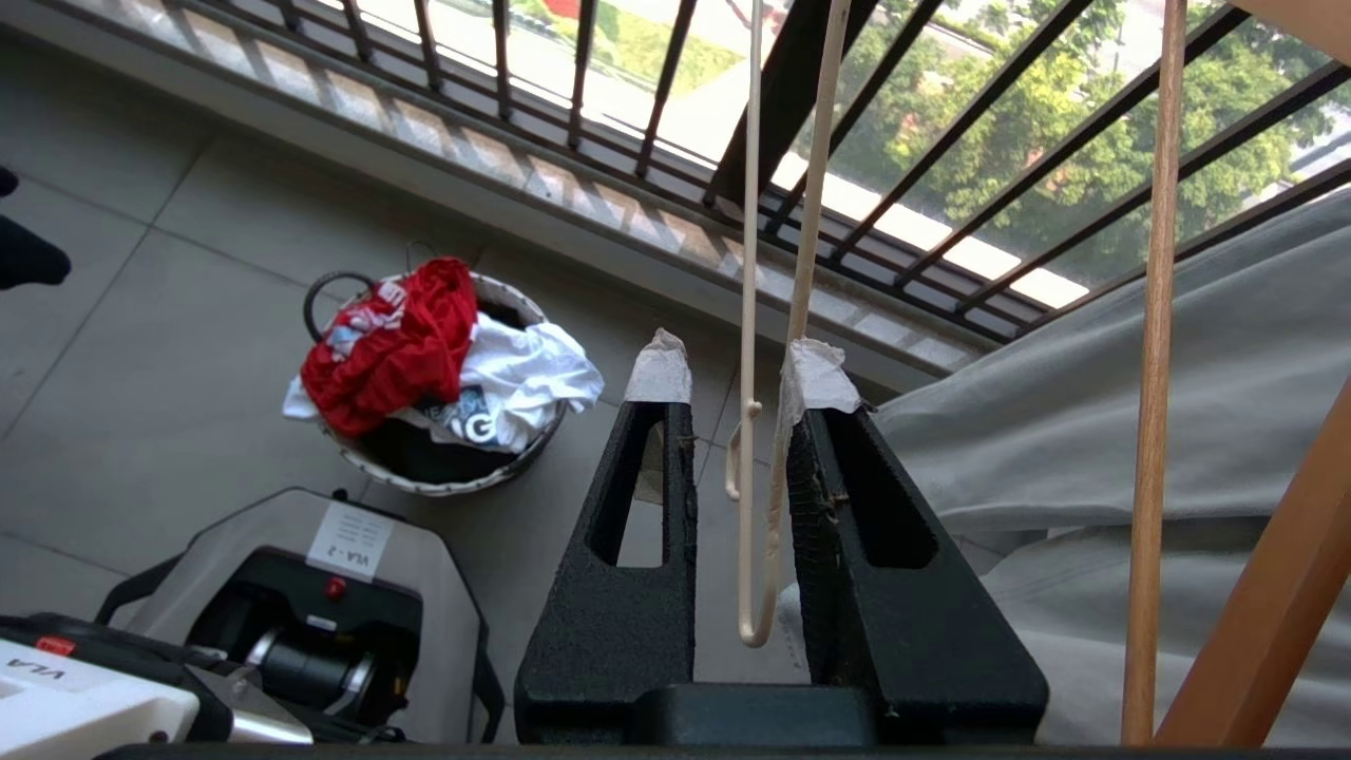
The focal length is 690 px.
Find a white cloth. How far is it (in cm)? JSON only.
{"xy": [1010, 436], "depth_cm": 67.5}
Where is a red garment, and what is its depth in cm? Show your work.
Position in the image: (401, 365)
Opposite edges: (309, 395), (476, 314)
Apparent span = √((476 - 309)² + (395 - 314)²) = 186 px
Actual span ≈ 25.6 cm
Distance from the camera = focal length · actual span / apparent span = 690 · 25.6 / 186 = 95.0 cm
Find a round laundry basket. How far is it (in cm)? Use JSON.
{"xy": [503, 302], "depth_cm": 110.8}
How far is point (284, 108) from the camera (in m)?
1.235
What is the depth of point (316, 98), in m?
1.166
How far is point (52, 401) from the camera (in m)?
1.229
